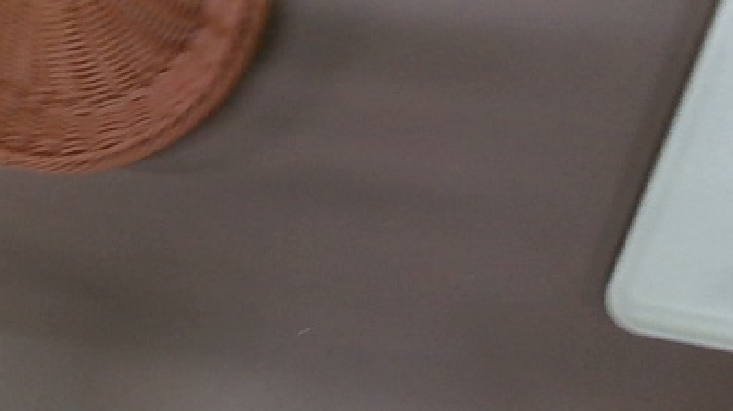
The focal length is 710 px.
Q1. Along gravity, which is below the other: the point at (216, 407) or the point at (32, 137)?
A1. point at (216, 407)

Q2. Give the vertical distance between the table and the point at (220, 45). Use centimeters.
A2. 3.6

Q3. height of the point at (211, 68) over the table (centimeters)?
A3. 4.2

